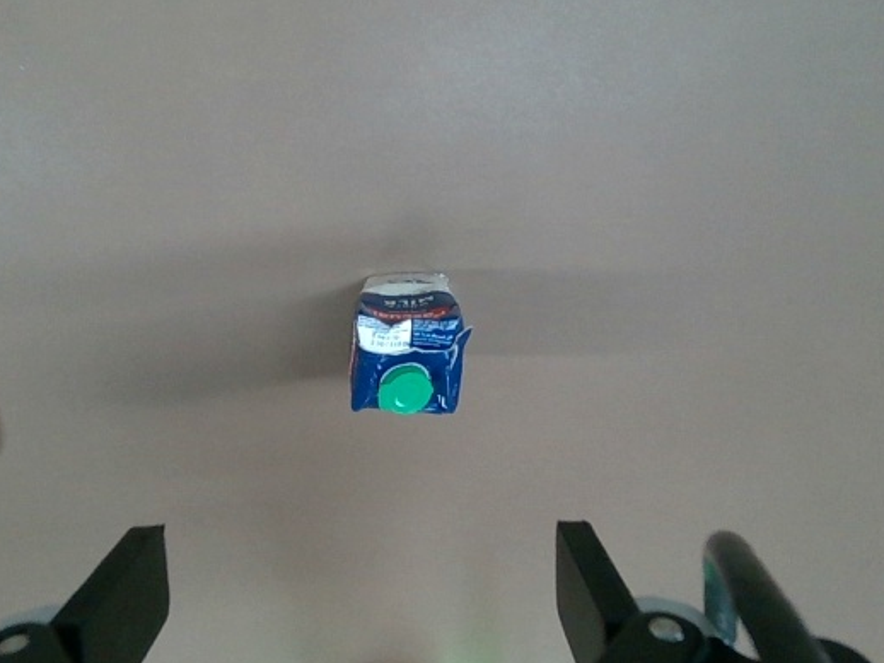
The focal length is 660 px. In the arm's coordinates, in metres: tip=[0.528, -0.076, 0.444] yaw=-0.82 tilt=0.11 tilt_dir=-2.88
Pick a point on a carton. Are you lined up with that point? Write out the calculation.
Carton: pixel (408, 347)
Going straight down, the gripper lands at: (413, 255)
Gap right in the image ~ 0.002 m
Gap up in the image ~ -0.025 m
Image right, in the arm's axes = (cos(yaw), sin(yaw)) = (cos(-0.82), sin(-0.82)) = (0.682, -0.731)
Image up, in the arm's axes = (-sin(yaw), cos(yaw)) = (0.731, 0.682)
Move = gap right * image right + gap up * image up = 0.002 * (0.682, -0.731) + (-0.025) * (0.731, 0.682) = (-0.017, -0.019) m
Target = tip + move = (0.528, -0.076) + (-0.017, -0.019) = (0.511, -0.095) m
Distance to move = sqrt((-0.017)**2 + (-0.019)**2) = 0.025 m
Lined up (within 0.02 m)? 0.025 >= 0.02, so no
